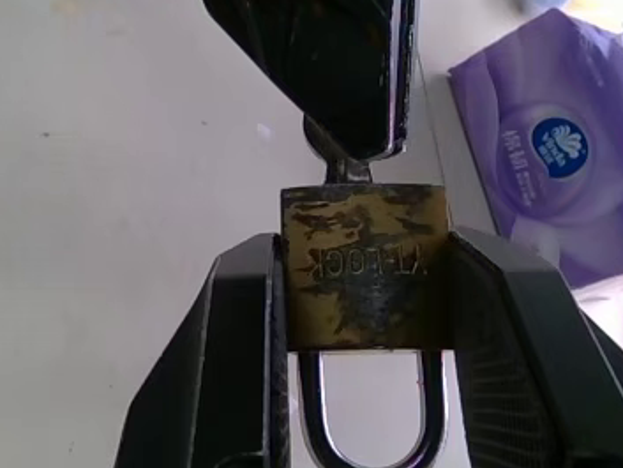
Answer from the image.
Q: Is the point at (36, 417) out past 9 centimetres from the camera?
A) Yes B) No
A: A
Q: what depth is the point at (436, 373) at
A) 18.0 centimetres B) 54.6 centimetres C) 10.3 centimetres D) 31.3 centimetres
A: C
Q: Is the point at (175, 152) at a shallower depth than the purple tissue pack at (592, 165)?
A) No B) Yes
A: B
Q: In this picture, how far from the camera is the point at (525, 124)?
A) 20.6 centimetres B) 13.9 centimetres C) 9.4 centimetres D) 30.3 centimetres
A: D
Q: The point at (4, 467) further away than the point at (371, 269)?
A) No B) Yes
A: B
